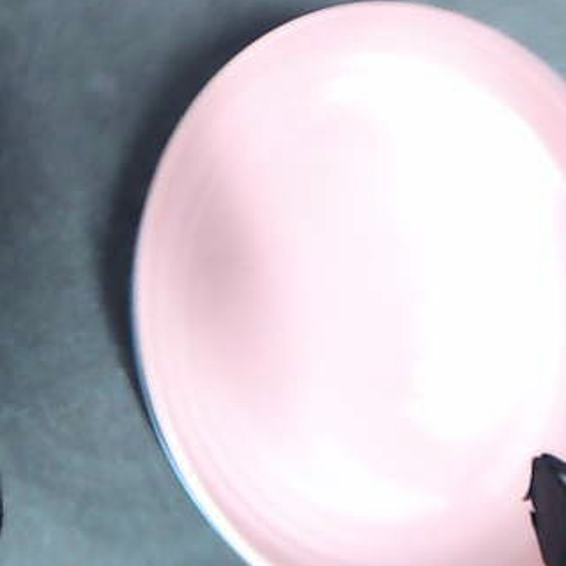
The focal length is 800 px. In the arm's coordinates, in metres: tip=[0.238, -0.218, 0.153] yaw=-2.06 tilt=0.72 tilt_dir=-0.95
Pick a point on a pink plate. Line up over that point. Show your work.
Pink plate: pixel (402, 289)
Going straight down, the gripper lands at: (114, 500)
Offset right in the picture ~ 0.097 m
Offset up in the picture ~ 0.072 m
Picture right, in the arm's axes = (cos(yaw), sin(yaw)) = (cos(-2.06), sin(-2.06)) = (-0.470, -0.883)
Picture up, in the arm's axes = (-sin(yaw), cos(yaw)) = (0.883, -0.470)
Move = offset right * picture right + offset up * picture up = 0.097 * (-0.470, -0.883) + 0.072 * (0.883, -0.470) = (0.018, -0.119) m
Goal = tip + move = (0.238, -0.218) + (0.018, -0.119) = (0.256, -0.337) m
Length of the move = sqrt(0.018**2 + (-0.119)**2) = 0.120 m
Already lined up (within 0.02 m)? 0.120 >= 0.02, so no
